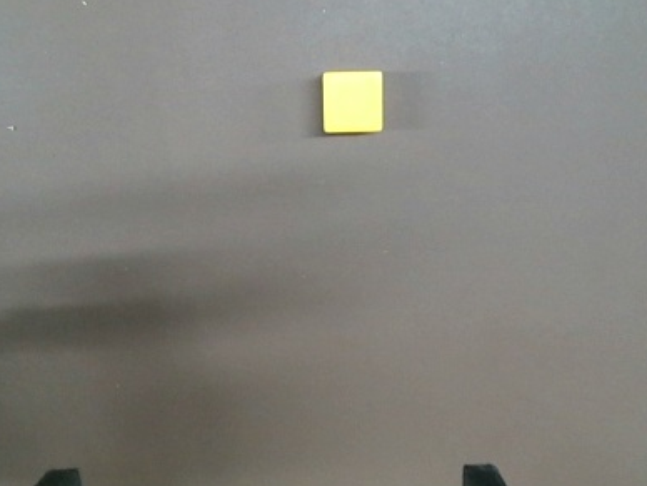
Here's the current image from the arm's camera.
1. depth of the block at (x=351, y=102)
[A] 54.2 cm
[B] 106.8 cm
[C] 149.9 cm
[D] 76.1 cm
[A] 54.2 cm
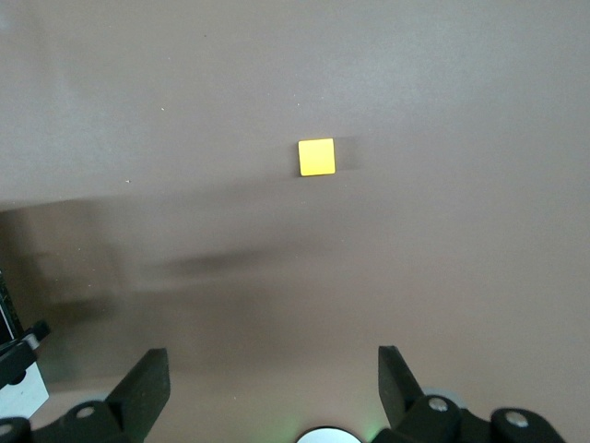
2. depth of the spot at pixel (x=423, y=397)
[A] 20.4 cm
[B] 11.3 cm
[B] 11.3 cm
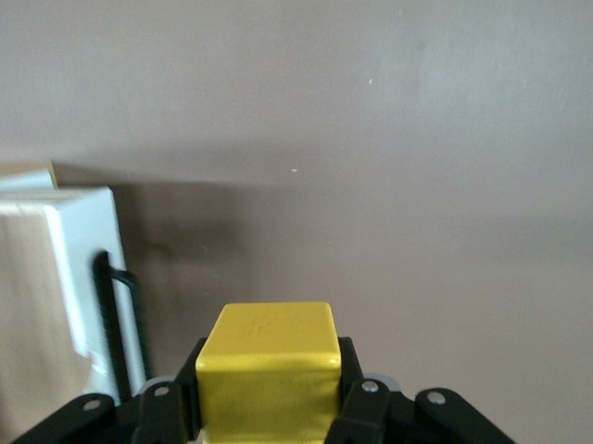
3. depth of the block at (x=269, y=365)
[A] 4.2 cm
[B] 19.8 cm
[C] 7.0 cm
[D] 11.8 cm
[D] 11.8 cm
